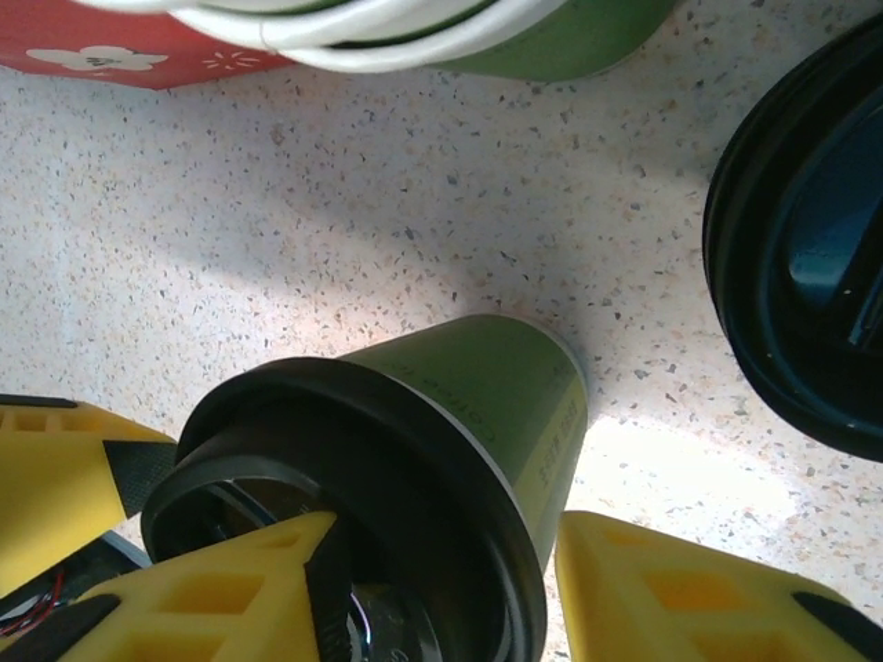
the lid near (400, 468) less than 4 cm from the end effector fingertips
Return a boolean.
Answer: true
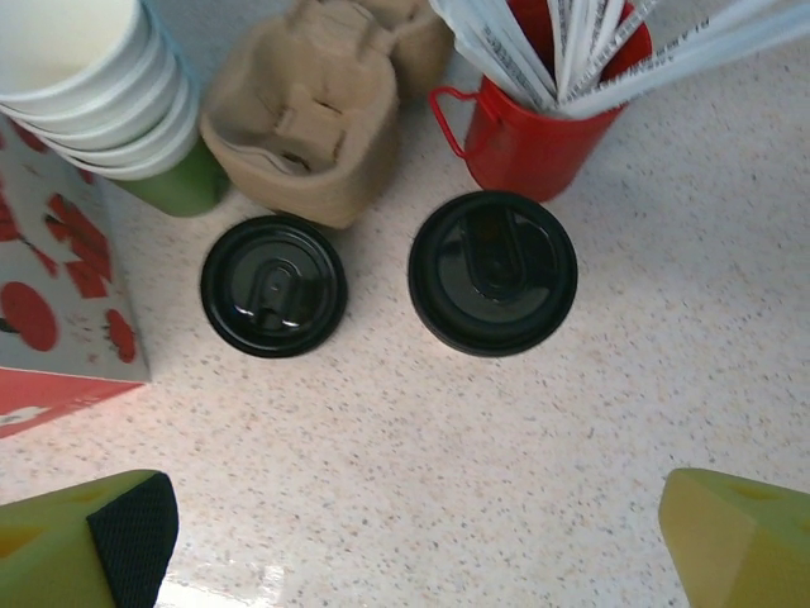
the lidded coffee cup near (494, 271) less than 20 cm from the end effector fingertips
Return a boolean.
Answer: true
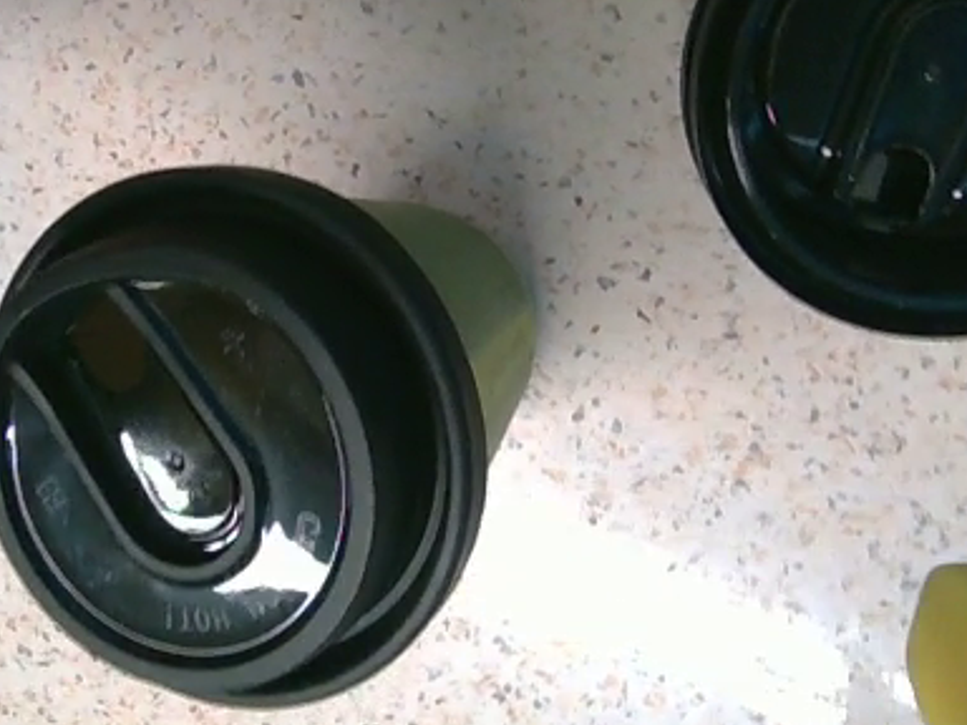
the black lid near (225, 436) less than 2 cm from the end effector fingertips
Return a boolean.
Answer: false
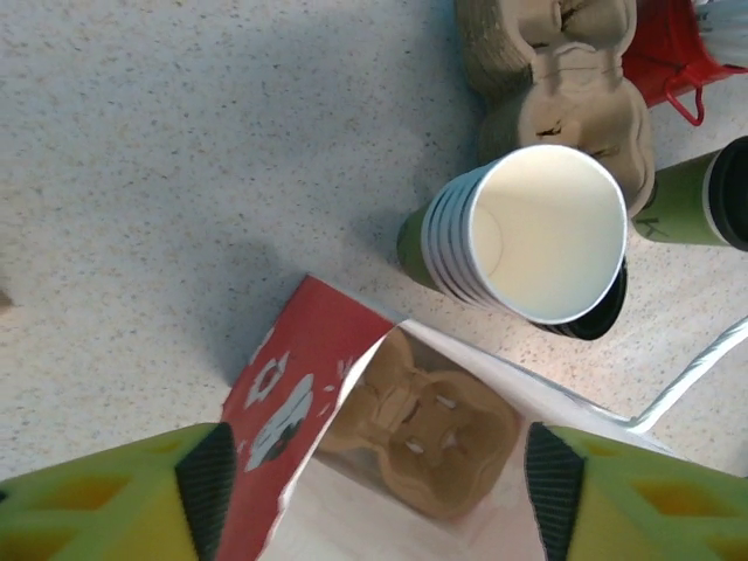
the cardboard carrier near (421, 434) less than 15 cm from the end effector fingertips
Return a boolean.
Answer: false
